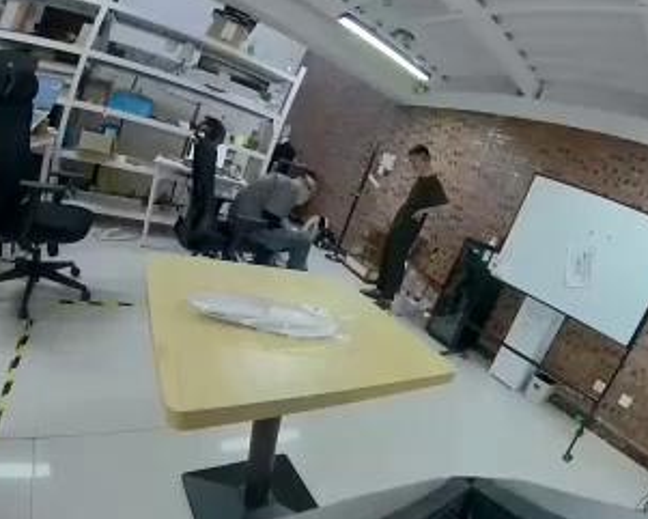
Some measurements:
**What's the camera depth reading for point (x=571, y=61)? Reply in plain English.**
The depth of point (x=571, y=61) is 2.28 m.

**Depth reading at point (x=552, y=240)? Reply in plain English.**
The camera is separated from point (x=552, y=240) by 1.95 m.

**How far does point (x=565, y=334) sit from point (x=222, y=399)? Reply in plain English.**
Point (x=565, y=334) lies at a distance from point (x=222, y=399) of about 2.80 m.

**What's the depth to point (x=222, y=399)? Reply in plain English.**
In camera coordinates, point (x=222, y=399) has a depth of 0.45 m.

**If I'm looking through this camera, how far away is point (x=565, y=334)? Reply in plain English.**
The photo places point (x=565, y=334) at a depth of 2.18 m.

